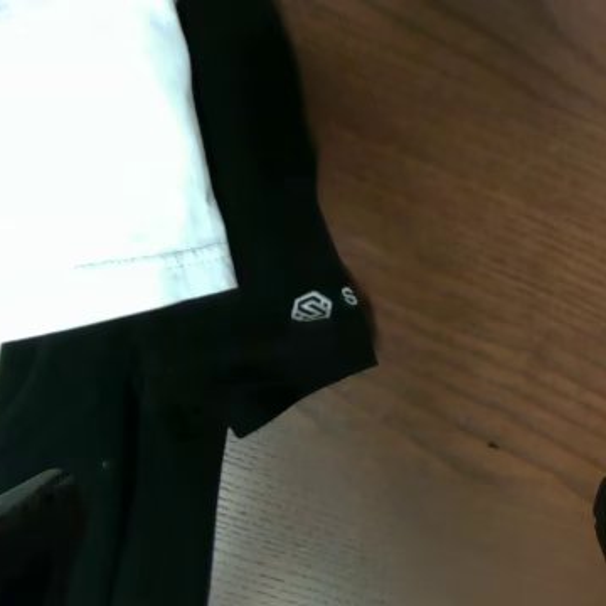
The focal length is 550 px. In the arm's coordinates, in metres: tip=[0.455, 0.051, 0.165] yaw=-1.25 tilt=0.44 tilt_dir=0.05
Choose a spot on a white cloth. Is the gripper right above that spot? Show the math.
White cloth: at (10, 219)
Where the gripper would land: (298, 365)
Gap right in the picture ≈ -0.118 m
Gap up in the picture ≈ 0.063 m
Picture right, in the arm's axes = (cos(yaw), sin(yaw)) = (cos(-1.25), sin(-1.25)) = (0.315, -0.949)
Picture up, in the arm's axes = (-sin(yaw), cos(yaw)) = (0.949, 0.315)
Move = gap right × picture right + gap up × picture up = -0.118 × (0.315, -0.949) + 0.063 × (0.949, 0.315) = (0.023, 0.132) m
Target = tip + move = (0.455, 0.051) + (0.023, 0.132) = (0.478, 0.183) m
Length of the move = √(0.023² + 0.132²) = 0.134 m
Lined up (within 0.02 m)? 0.134 ≥ 0.02, so no
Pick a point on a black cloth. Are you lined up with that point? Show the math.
Black cloth: at (123, 393)
Where the gripper would land: (298, 365)
Gap right in the picture ≈ -0.077 m
Gap up in the picture ≈ -0.011 m
Picture right, in the arm's axes = (cos(yaw), sin(yaw)) = (cos(-1.25), sin(-1.25)) = (0.315, -0.949)
Picture up, in the arm's axes = (-sin(yaw), cos(yaw)) = (0.949, 0.315)
Move = gap right × picture right + gap up × picture up = -0.077 × (0.315, -0.949) + (-0.011) × (0.949, 0.315) = (-0.035, 0.070) m
Target = tip + move = (0.455, 0.051) + (-0.035, 0.070) = (0.420, 0.121) m
Length of the move = √((-0.035)² + 0.070²) = 0.078 m
Lined up (within 0.02 m)? 0.078 ≥ 0.02, so no
